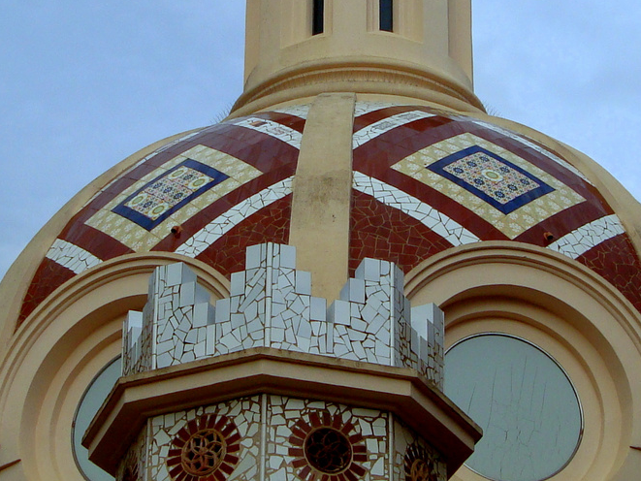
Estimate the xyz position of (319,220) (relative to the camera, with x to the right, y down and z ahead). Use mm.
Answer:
(-8, -153, 14984)

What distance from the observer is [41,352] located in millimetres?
15233

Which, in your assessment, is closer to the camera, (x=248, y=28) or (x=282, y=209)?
(x=282, y=209)

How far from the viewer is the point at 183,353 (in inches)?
435

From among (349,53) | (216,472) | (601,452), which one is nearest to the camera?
(216,472)

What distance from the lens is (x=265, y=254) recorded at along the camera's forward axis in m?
11.3

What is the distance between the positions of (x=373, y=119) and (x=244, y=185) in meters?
1.56

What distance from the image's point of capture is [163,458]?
1087 cm

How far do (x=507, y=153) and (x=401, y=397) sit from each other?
5.90 meters

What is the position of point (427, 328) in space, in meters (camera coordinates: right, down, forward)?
(0.63, 0.52, 11.64)

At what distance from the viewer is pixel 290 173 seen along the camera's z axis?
51.6ft

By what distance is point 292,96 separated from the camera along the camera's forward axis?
18353 millimetres

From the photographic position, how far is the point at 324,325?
11.1 m

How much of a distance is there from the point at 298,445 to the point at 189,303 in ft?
3.73

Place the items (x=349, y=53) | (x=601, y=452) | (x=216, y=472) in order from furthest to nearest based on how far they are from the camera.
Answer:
(x=349, y=53) > (x=601, y=452) > (x=216, y=472)

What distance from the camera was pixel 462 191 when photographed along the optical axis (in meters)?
15.6

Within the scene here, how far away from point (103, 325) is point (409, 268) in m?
2.48

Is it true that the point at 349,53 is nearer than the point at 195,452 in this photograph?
No

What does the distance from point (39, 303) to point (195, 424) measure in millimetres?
4875

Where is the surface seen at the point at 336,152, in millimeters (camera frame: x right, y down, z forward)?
(126, -712, 15820)

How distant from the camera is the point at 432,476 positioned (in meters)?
11.3

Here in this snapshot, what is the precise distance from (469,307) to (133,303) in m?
2.60

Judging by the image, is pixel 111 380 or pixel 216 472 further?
pixel 111 380
